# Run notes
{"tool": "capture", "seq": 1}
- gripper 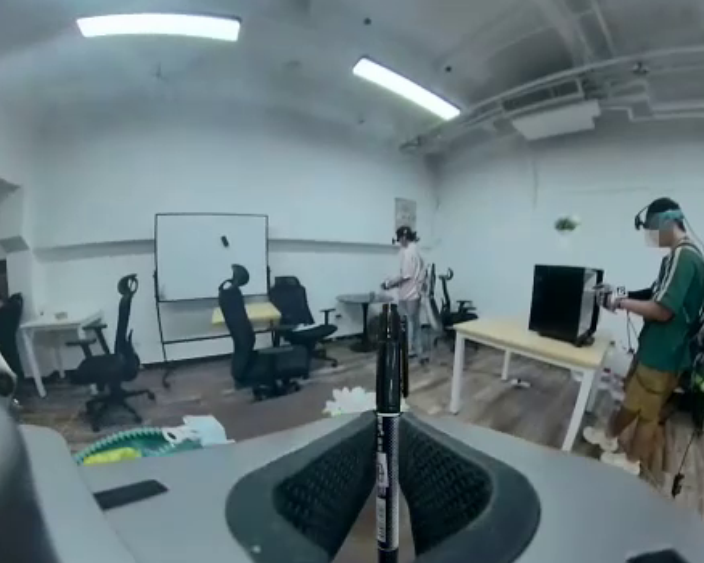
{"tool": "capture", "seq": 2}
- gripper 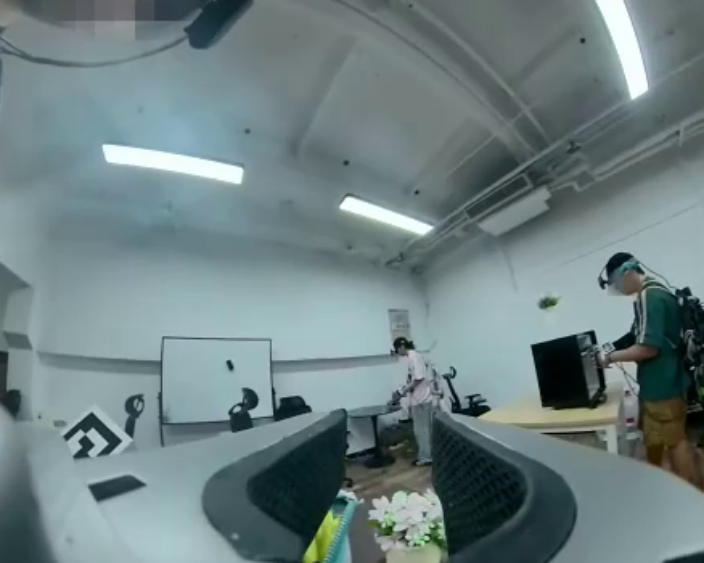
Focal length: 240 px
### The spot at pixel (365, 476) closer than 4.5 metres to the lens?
Yes.

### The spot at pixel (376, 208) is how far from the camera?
2.54 metres.

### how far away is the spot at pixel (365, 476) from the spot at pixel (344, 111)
3.93 metres.

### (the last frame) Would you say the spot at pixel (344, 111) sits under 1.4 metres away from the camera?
No.

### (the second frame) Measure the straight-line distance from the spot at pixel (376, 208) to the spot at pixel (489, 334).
2.53 metres.

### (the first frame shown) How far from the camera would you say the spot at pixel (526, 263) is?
2.74 metres.

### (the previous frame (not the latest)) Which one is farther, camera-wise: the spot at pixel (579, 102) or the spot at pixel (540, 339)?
The spot at pixel (579, 102).

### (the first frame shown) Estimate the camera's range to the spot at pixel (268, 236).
3.05 metres.

